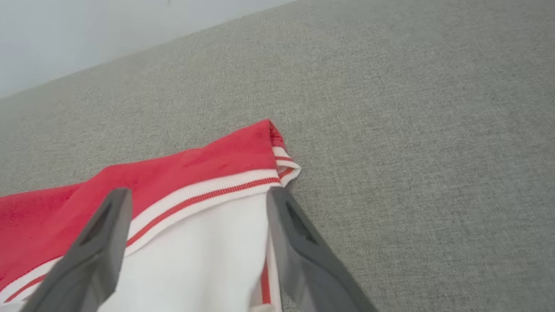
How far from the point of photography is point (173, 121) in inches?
9.40

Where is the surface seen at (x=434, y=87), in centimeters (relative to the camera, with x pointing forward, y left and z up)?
(21.0, -8.5, 3.8)

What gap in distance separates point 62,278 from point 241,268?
87 mm

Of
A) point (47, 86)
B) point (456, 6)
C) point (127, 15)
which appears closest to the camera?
point (456, 6)

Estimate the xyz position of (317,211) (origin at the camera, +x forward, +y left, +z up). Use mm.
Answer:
(169, -18, -26)

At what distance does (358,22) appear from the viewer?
0.912 ft

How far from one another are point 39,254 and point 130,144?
0.301 ft

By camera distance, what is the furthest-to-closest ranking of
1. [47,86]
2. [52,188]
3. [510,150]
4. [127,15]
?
[127,15] → [47,86] → [52,188] → [510,150]

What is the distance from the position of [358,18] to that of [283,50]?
64mm

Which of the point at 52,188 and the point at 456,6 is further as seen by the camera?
the point at 456,6

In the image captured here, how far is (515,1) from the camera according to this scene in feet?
0.835

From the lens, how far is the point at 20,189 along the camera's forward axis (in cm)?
22.6

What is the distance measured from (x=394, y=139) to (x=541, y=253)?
75mm

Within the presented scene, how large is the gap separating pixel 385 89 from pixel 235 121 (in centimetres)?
9.0

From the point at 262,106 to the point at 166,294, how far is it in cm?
13.0

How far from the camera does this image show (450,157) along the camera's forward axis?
17.7 cm

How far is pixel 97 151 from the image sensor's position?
0.772 feet

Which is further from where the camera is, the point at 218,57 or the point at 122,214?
the point at 218,57

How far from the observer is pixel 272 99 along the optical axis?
0.759 ft

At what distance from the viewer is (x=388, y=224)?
6.29 inches

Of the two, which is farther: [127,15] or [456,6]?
[127,15]

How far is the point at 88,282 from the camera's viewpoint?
6.7 cm

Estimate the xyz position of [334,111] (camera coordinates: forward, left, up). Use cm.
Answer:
(21.1, -3.2, 2.6)
